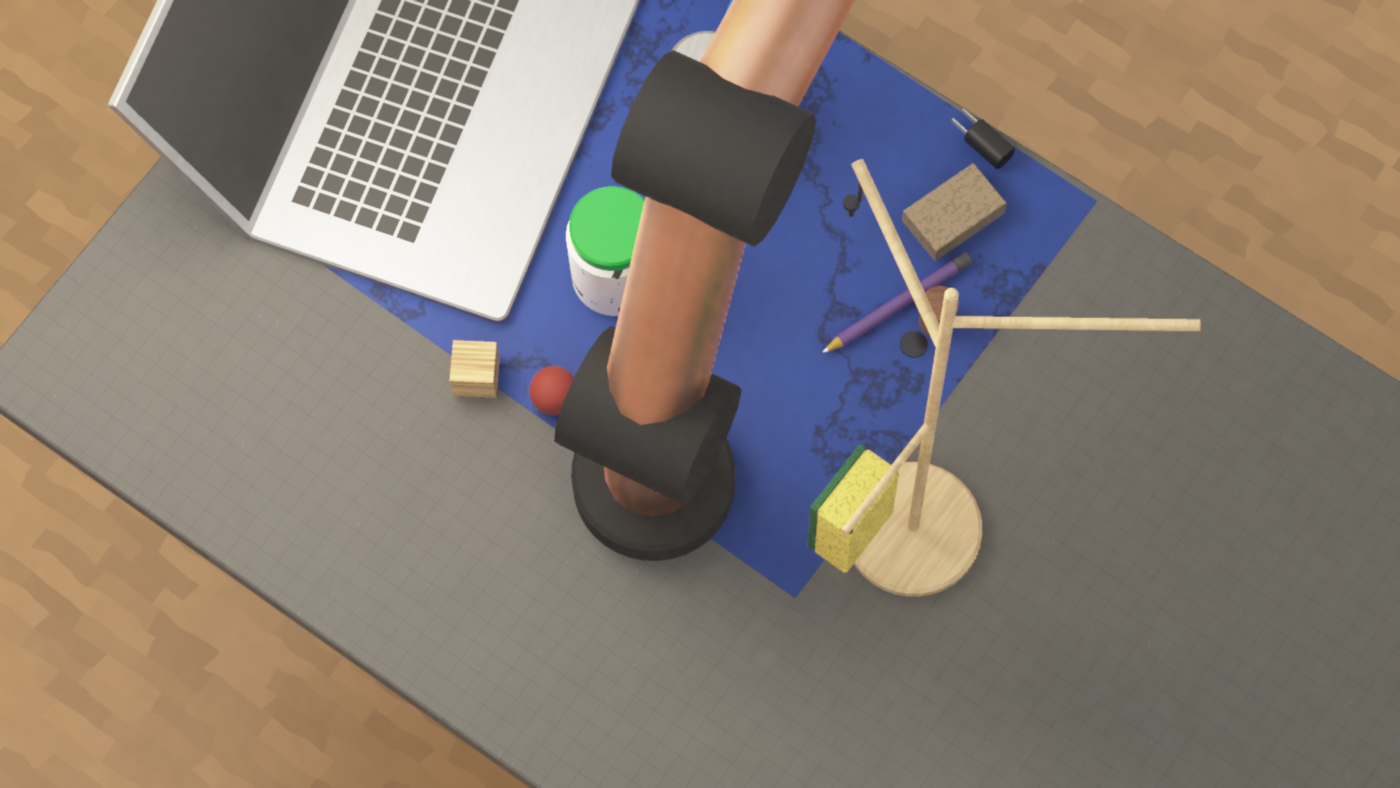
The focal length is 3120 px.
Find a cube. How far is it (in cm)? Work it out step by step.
Location: (474, 369)
Edge pixels: (473, 396), (476, 341)
Span in pixels = √((476 − 473)² + (396 − 341)²) = 55 px
Real span ≈ 4.5 cm
Distance from the camera = focal length × real span / span in pixels = 3120 × 4.5 / 55 = 255.3 cm
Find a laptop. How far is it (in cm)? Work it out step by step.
Location: (380, 127)
Edge pixels: (149, 19), (572, 163)
Span in pixels = √((572 − 149)² + (163 − 19)²) = 447 px
Real span ≈ 37.9 cm
Distance from the camera = focal length × real span / span in pixels = 3120 × 37.9 / 447 = 264.5 cm
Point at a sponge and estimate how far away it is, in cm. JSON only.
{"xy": [846, 504], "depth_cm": 225.5}
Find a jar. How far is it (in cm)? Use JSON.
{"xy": [603, 246], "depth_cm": 249.1}
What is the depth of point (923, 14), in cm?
366.0
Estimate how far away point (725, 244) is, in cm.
219.4
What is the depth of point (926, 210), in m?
2.592
